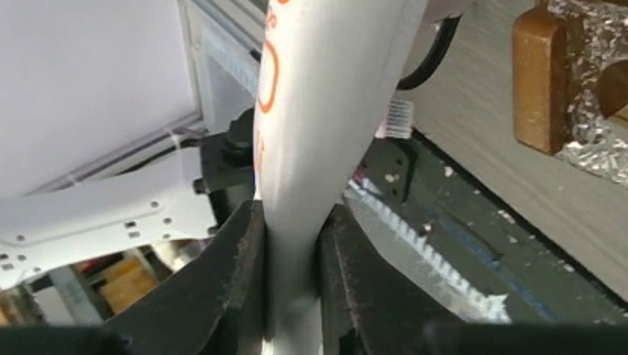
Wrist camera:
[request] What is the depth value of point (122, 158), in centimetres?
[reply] 89.9 cm
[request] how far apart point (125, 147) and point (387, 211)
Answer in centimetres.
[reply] 43.8 cm
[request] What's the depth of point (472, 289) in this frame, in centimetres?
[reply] 57.1 cm
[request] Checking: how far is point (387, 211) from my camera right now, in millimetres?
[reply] 627 mm
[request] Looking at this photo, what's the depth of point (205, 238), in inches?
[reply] 20.7 in
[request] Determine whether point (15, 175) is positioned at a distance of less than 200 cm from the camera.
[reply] Yep
